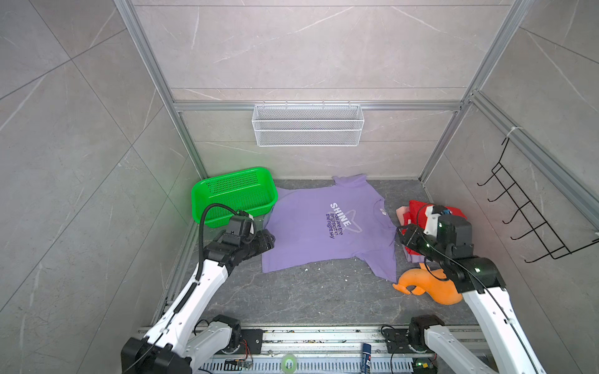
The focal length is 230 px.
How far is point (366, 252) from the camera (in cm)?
94.1
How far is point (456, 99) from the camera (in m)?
0.932
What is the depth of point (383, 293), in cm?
85.5
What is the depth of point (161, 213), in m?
0.882
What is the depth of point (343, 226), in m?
1.042
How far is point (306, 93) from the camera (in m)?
0.908
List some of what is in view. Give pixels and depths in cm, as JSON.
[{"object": "white wire mesh shelf", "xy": [269, 127], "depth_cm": 89.7}, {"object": "black wire hook rack", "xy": [541, 232], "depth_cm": 66.0}]
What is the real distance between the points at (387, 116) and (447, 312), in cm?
79.8
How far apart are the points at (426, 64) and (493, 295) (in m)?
0.792
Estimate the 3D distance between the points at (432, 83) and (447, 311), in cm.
85.7
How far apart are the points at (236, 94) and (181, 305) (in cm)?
78.2
